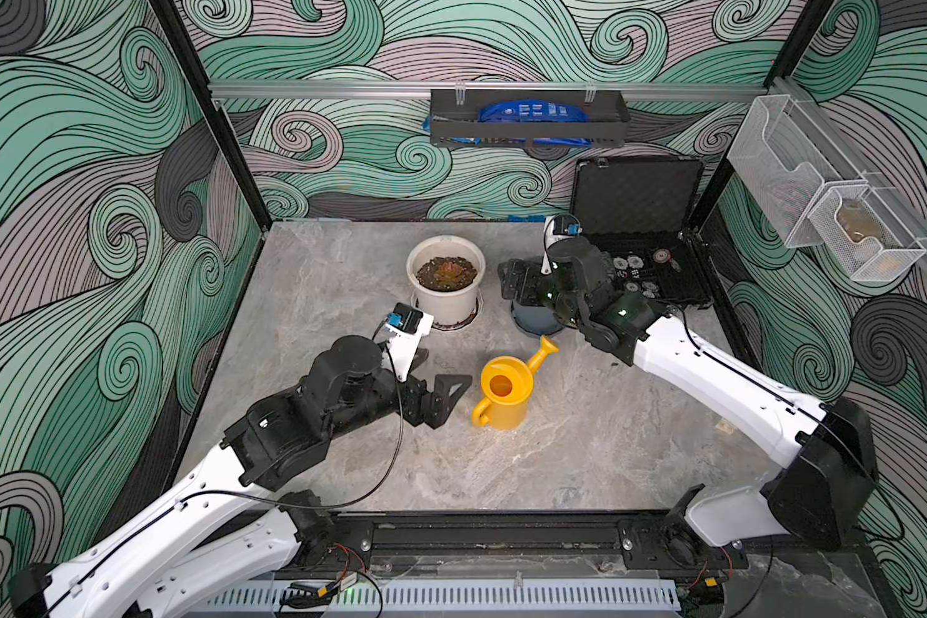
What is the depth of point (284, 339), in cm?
100.1
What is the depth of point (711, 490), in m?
0.641
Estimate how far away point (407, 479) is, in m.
0.817
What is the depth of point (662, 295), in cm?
106.1
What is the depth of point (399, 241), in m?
1.195
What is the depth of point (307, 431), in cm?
48.7
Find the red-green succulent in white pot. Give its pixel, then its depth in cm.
(441, 273), 97.9 cm
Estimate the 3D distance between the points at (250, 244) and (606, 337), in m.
0.992
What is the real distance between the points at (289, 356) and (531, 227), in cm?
68.5
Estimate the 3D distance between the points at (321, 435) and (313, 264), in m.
0.711
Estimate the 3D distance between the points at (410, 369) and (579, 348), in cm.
50.2
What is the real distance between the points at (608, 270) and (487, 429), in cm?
46.9
